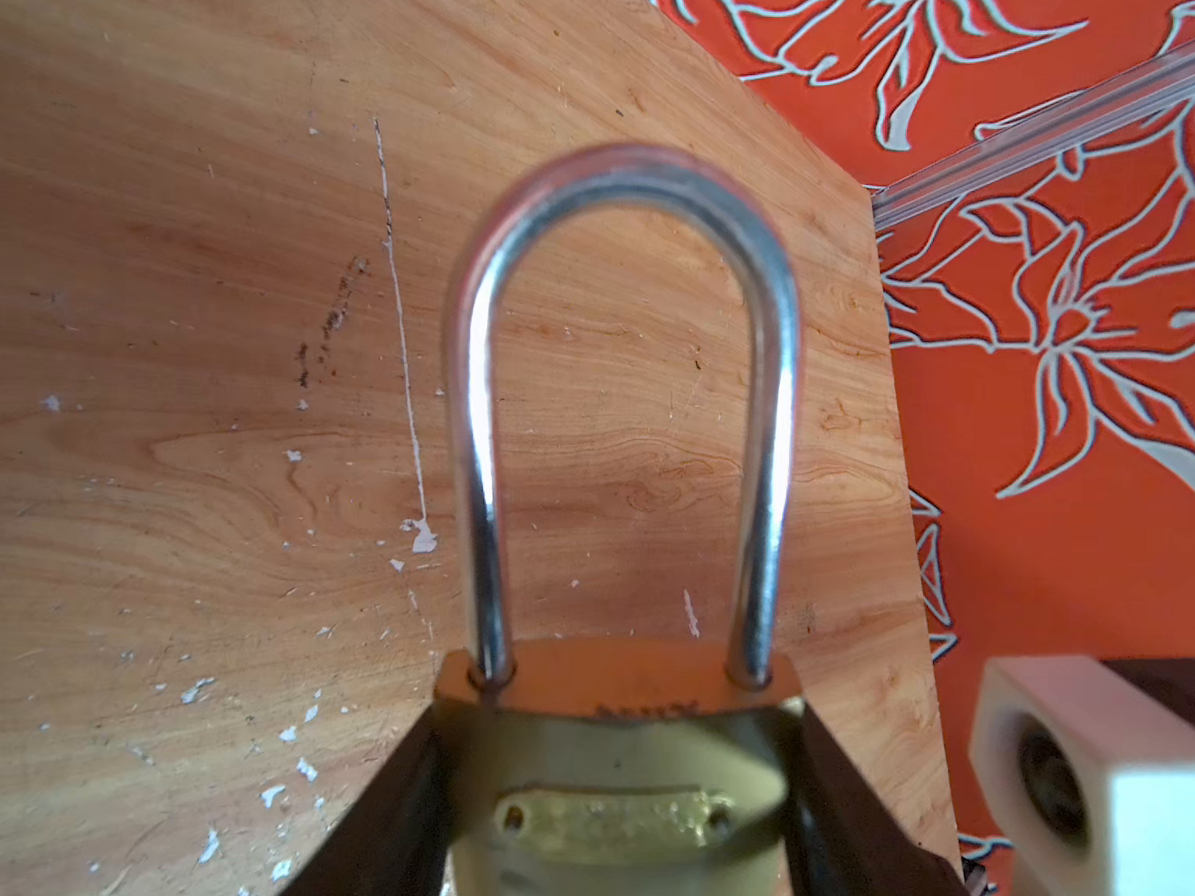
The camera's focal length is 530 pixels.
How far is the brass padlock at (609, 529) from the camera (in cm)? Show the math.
Physical size ≈ 4.8 cm
Opposite edges: (461, 529), (782, 529)
Size in pixels = 782 − 461 = 321 px
Distance from the camera = focal length × physical size ÷ size in pixels = 530 × 4.8 ÷ 321 = 7.9 cm
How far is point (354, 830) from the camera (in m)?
0.064
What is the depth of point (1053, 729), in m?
0.093
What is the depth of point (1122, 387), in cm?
51.9
